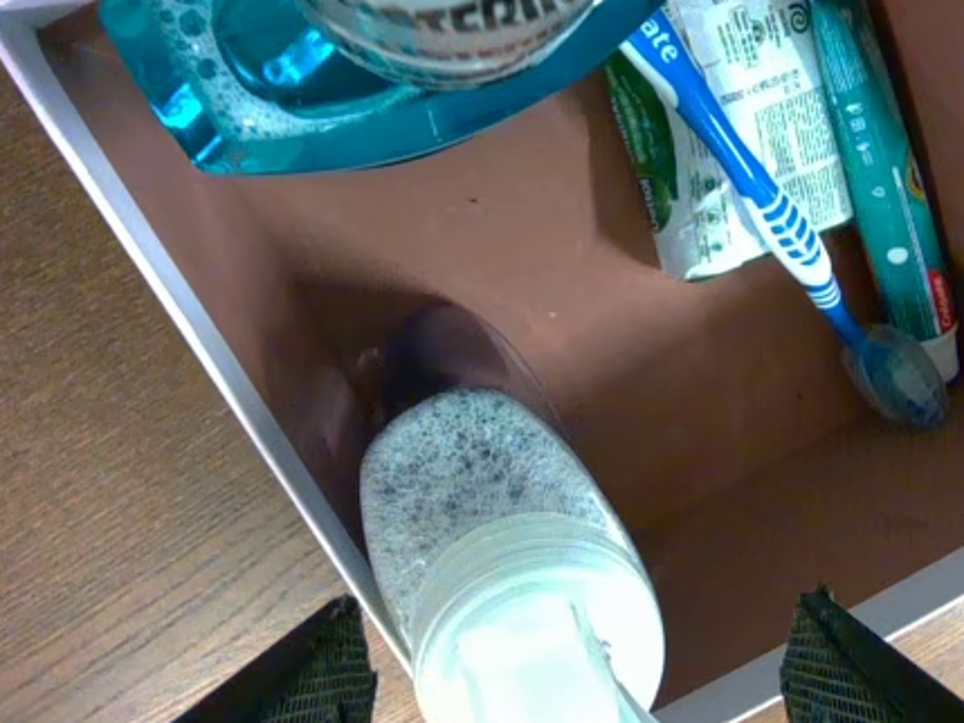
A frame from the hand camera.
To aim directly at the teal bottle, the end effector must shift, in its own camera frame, up.
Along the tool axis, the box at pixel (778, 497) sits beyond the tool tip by 14 cm.
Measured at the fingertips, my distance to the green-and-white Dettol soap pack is 16 cm.
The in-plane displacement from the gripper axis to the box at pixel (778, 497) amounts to 7 cm right and 7 cm down.
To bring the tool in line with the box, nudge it right.
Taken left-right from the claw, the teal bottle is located 3 cm left.
